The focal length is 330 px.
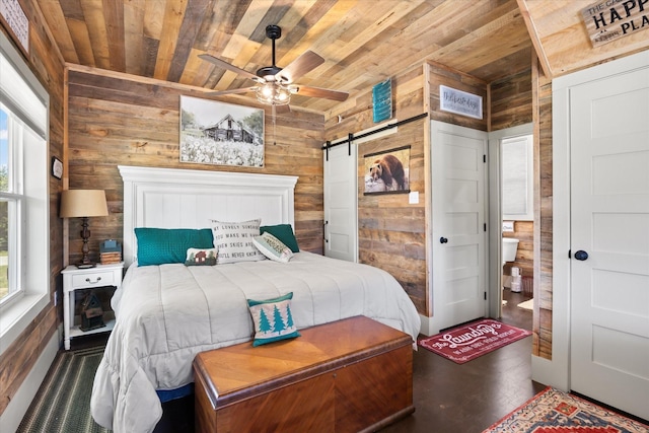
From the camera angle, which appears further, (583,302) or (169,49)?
(169,49)

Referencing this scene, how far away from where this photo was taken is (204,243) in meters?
3.32

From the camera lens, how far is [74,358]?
8.84 feet

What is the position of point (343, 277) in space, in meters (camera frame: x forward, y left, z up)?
(2.42, -0.14, -0.44)

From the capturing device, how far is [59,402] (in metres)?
2.08

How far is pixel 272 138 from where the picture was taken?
173 inches

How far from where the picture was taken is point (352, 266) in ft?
9.28

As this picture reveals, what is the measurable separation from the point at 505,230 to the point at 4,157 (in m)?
5.92

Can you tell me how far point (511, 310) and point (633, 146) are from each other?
2614 millimetres

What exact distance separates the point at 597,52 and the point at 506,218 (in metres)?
3.67

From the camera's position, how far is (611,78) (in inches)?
78.3

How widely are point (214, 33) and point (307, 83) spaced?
4.24ft

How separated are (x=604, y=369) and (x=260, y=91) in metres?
3.06

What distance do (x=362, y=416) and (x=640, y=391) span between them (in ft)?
5.28

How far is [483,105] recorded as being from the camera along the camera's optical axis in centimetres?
366

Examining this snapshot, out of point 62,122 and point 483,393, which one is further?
point 62,122

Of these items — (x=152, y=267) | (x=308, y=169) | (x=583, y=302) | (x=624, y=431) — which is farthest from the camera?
(x=308, y=169)

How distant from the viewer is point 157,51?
2996mm

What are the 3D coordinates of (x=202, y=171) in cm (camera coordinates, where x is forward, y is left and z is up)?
(382, 140, 51)

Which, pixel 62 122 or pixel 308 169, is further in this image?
pixel 308 169

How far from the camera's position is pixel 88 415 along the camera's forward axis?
6.42 ft

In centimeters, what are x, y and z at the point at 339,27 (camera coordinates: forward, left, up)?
(262, -12, 149)

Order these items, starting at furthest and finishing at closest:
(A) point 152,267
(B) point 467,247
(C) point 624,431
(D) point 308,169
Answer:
(D) point 308,169 → (B) point 467,247 → (A) point 152,267 → (C) point 624,431
